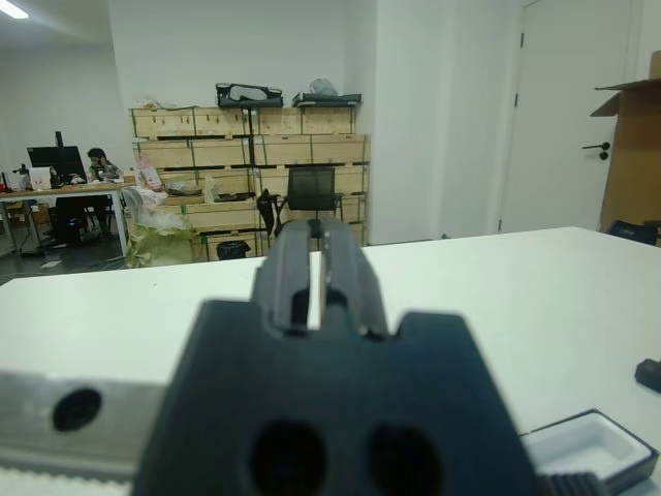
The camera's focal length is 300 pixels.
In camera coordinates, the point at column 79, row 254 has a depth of 10 feet.
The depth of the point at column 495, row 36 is 8 feet.
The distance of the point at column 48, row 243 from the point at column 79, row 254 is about 2 feet.
